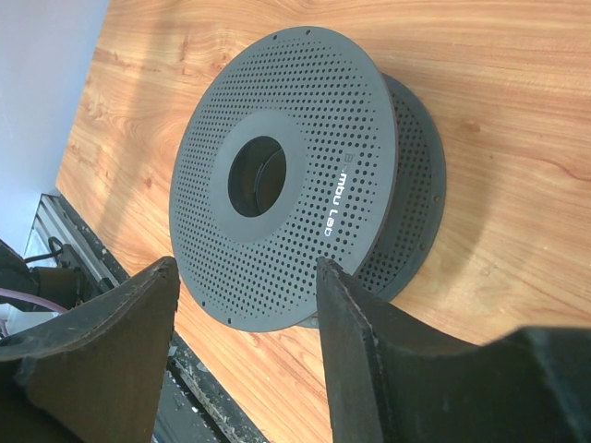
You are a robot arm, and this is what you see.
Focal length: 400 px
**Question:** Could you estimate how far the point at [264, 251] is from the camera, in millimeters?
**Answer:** Maybe 241 millimeters.

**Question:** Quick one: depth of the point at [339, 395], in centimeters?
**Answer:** Close to 10.0 centimeters.

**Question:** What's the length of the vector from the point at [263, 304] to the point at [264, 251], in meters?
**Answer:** I get 0.031 meters.

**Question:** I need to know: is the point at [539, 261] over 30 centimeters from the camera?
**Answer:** No

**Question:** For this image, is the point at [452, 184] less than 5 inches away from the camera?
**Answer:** No

